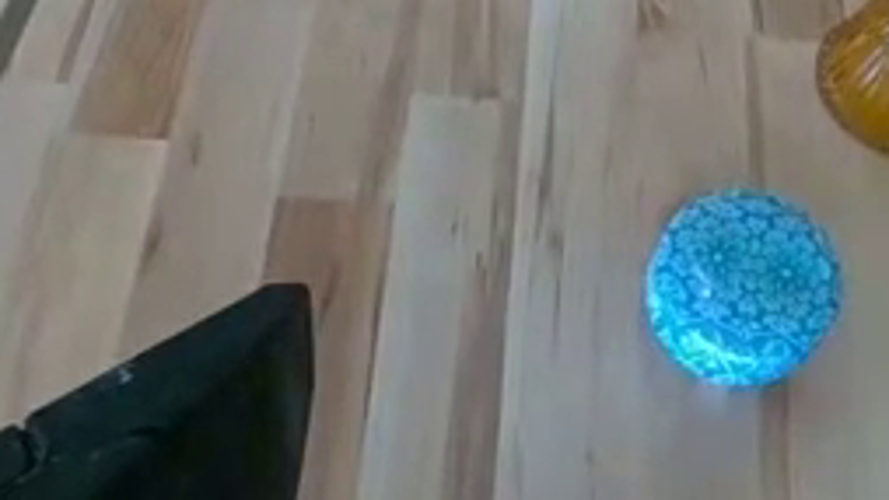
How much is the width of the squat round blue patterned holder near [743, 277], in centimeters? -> 6.3
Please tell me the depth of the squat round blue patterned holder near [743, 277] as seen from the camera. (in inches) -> 14.7
